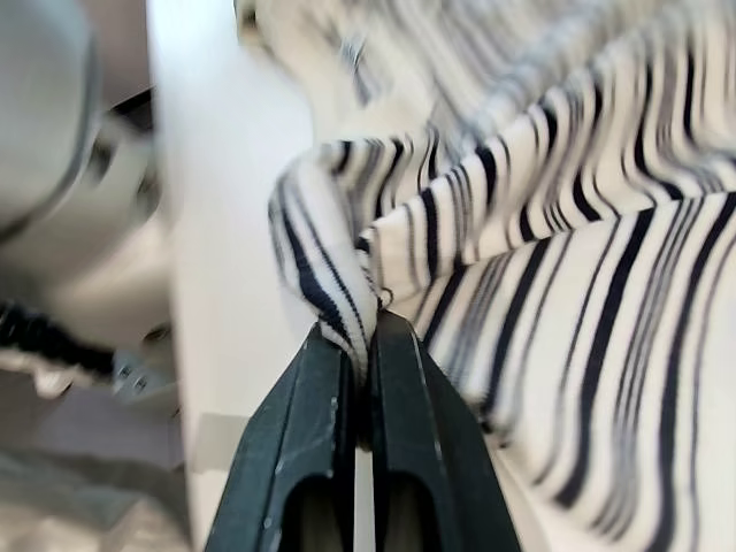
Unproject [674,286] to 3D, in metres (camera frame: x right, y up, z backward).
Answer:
(0.087, 0.003, -0.098)

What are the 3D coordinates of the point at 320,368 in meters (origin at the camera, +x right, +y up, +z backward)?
(-0.009, -0.014, -0.067)

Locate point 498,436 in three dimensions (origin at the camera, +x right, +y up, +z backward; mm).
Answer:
(34, -35, -88)

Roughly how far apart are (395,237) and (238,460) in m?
0.066

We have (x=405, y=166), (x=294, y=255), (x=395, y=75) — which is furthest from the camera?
(x=395, y=75)

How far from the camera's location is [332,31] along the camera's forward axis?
7.36 inches

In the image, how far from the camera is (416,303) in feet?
0.343

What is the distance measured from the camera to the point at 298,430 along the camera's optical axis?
59 millimetres

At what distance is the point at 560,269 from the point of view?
105 mm

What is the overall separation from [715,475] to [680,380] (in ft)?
0.077

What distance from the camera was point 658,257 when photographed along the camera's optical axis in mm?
102

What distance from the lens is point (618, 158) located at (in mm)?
113

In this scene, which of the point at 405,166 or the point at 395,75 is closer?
the point at 405,166

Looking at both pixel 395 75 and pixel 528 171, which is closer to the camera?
pixel 528 171

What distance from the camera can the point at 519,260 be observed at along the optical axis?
0.107 metres

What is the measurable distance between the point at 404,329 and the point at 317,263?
0.082 ft

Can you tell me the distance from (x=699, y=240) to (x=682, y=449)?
59 millimetres

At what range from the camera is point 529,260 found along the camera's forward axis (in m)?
0.107

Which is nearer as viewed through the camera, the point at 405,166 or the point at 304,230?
the point at 304,230

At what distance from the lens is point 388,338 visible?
0.232ft

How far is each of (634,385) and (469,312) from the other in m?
0.046

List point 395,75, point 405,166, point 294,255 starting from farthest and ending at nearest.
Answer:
point 395,75 > point 405,166 > point 294,255

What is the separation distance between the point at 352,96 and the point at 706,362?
0.168 m
